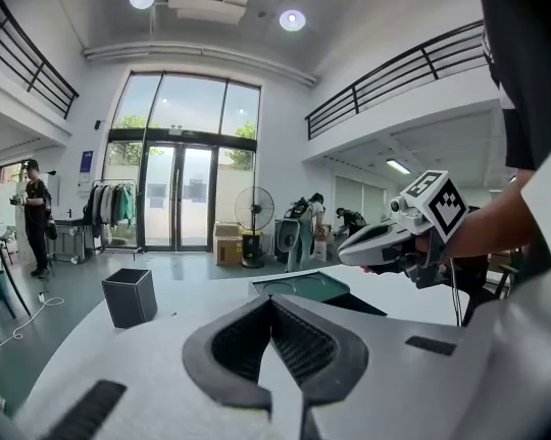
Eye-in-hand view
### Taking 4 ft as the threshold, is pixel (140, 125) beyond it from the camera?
Yes.

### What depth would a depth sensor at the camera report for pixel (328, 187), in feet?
14.2

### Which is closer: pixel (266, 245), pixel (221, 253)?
pixel (221, 253)

